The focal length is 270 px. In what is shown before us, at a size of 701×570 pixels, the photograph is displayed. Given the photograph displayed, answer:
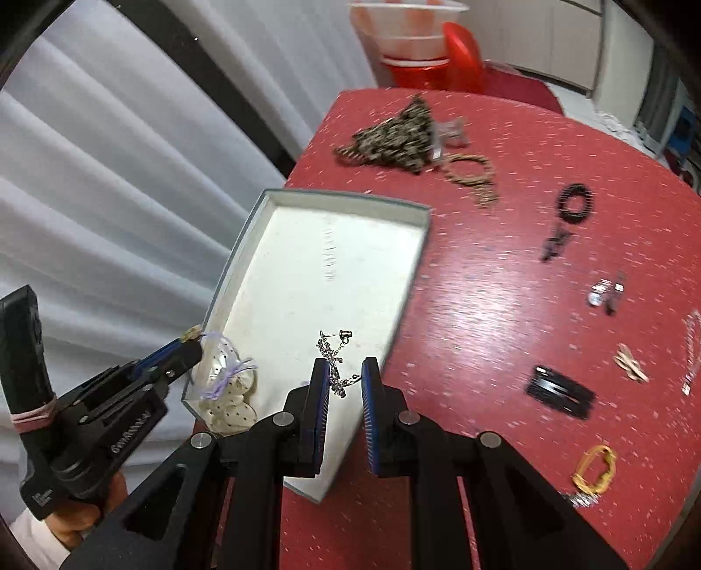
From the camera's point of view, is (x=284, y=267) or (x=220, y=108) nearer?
(x=284, y=267)

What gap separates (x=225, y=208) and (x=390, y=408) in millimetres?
479

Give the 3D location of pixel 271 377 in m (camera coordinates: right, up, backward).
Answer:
(-0.076, -0.083, -0.275)

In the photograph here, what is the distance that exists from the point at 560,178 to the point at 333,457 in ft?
1.31

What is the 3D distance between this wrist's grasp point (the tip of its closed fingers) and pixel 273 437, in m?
0.07

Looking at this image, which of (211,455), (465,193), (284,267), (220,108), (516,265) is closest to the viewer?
(211,455)

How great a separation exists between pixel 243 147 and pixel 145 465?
692 millimetres

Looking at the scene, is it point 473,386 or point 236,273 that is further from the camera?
point 236,273

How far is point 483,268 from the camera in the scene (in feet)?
0.76

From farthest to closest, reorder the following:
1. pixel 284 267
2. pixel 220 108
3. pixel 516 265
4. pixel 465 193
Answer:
pixel 220 108 > pixel 284 267 > pixel 465 193 > pixel 516 265

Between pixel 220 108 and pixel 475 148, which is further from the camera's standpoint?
pixel 220 108

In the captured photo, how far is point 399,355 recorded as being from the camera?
0.789 feet

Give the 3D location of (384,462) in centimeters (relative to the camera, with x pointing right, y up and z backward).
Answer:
(1.1, -4.2, -6.1)

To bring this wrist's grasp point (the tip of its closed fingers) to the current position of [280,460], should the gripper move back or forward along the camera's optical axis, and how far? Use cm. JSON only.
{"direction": "back", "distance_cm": 6.8}

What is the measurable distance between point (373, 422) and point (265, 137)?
680 millimetres

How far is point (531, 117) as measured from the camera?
251 millimetres

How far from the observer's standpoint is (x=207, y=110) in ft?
1.07

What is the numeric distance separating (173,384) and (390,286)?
550 mm

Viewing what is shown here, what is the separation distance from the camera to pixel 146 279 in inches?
13.28

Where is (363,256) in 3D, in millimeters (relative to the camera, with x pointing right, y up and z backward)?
(21, 45, -274)

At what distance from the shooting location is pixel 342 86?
24.92 inches

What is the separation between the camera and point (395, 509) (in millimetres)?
198

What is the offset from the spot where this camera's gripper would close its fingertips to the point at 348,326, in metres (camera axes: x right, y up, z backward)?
(0.004, 0.011, -0.131)

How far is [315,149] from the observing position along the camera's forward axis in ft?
1.17

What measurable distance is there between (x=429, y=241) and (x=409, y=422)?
0.727 ft

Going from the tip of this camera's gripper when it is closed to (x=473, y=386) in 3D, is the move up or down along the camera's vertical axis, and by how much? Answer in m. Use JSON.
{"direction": "down", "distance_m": 0.039}

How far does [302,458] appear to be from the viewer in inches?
2.43
